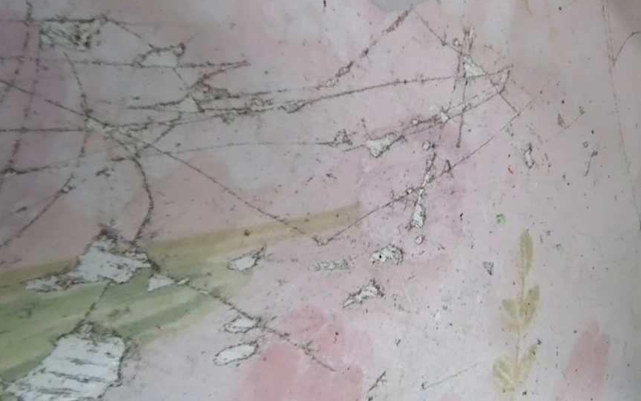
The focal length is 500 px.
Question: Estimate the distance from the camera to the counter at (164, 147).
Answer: 6.7 in.

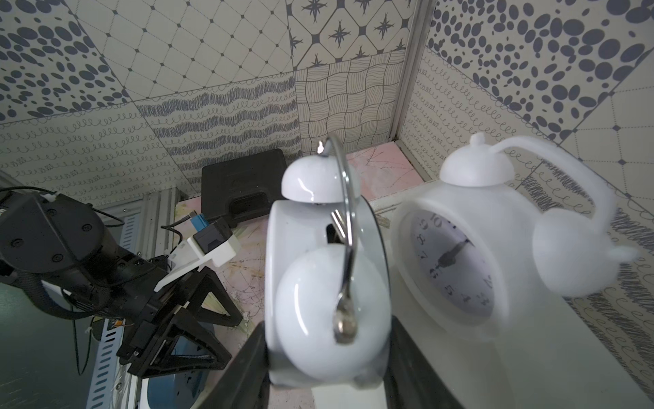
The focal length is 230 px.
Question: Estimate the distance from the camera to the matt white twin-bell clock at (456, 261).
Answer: 5.5 in.

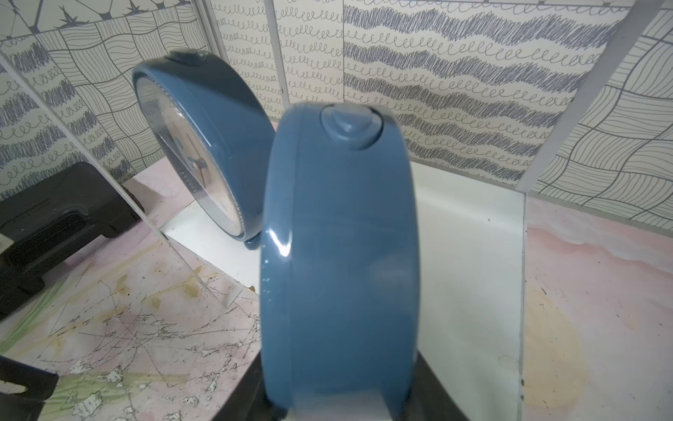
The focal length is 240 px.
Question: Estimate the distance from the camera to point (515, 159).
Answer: 17.9 in.

